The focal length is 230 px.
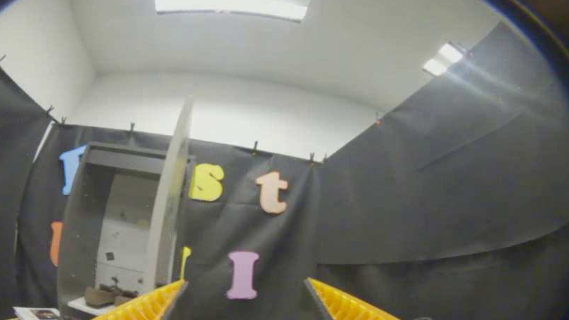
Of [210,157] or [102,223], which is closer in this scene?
[102,223]

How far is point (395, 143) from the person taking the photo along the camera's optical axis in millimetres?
819

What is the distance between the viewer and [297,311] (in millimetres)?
892

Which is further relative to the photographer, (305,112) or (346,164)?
(305,112)

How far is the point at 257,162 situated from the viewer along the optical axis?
1.268 m

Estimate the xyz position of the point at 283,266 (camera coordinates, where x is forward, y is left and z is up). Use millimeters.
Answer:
(999, -13, -590)

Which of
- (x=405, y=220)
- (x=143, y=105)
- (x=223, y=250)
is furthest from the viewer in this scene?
(x=143, y=105)

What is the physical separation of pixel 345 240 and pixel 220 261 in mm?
594

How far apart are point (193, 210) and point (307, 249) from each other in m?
0.611

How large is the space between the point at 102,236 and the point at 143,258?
0.209m

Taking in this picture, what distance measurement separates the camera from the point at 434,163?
615 millimetres

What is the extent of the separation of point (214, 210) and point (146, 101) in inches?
46.49

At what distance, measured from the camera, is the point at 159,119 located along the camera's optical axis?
1.411m

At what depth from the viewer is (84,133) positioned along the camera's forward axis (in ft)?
3.235

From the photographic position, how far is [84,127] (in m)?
1.001

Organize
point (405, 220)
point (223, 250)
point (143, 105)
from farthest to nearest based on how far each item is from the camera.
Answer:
point (143, 105)
point (223, 250)
point (405, 220)

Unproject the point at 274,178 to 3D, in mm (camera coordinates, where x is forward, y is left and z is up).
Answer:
(1224, 52, -117)

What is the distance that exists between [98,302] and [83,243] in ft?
0.864

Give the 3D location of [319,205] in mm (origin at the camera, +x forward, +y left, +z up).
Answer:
(1240, -202, -282)

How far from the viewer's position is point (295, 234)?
109.8 centimetres

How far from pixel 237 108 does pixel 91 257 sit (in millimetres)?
1433

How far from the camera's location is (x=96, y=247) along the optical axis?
0.605m

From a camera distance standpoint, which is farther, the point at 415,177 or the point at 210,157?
the point at 210,157
